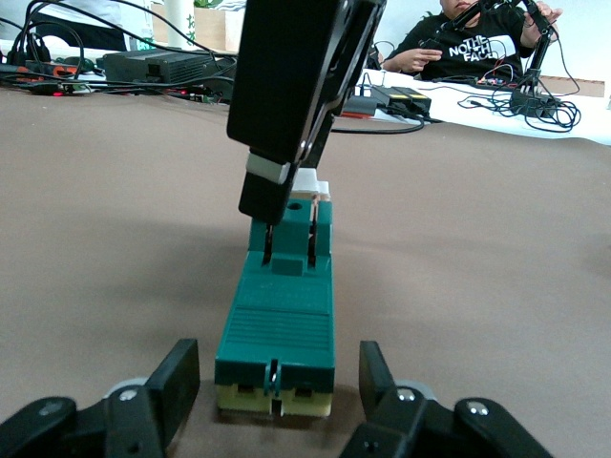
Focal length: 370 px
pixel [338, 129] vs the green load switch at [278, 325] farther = Pixel [338, 129].
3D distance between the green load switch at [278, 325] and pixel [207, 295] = 7.0cm.
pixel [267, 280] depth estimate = 16.8cm.
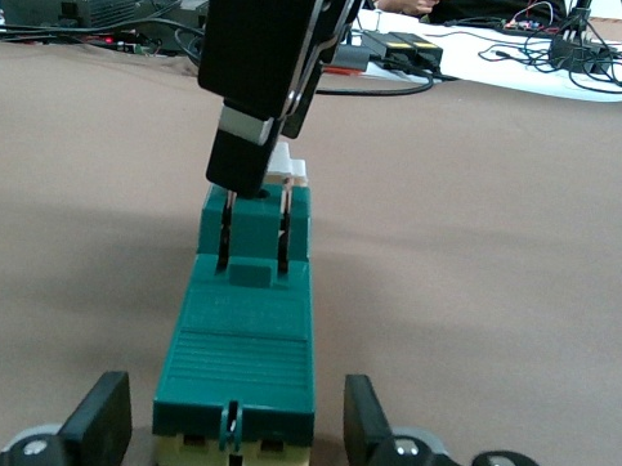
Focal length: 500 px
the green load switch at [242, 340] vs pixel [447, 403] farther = Pixel [447, 403].
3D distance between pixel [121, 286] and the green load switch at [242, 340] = 8.6cm.
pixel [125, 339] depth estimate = 18.3cm.
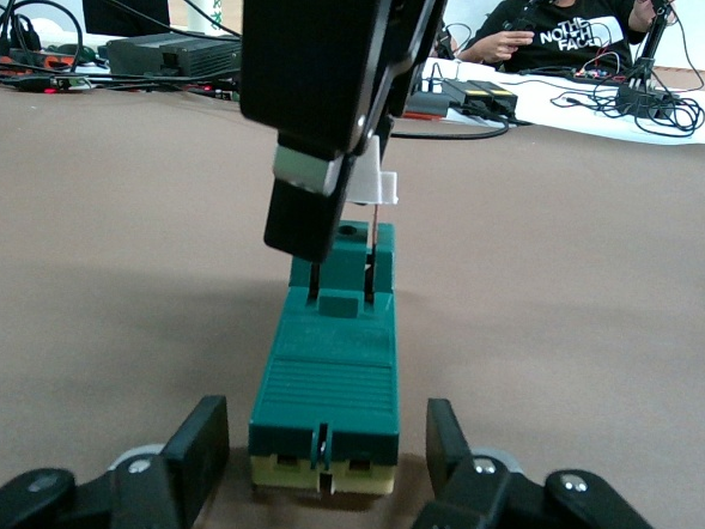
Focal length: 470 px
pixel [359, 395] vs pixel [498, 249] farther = Pixel [498, 249].
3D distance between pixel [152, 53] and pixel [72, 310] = 56.0cm.
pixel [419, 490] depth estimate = 14.5cm.
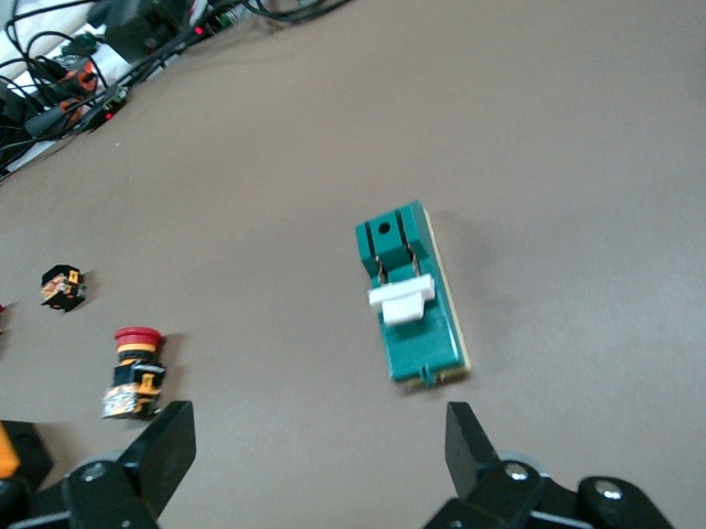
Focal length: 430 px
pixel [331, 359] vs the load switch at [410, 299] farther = Pixel [331, 359].
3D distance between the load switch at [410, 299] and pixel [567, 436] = 10.9cm.
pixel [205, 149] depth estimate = 48.8cm.
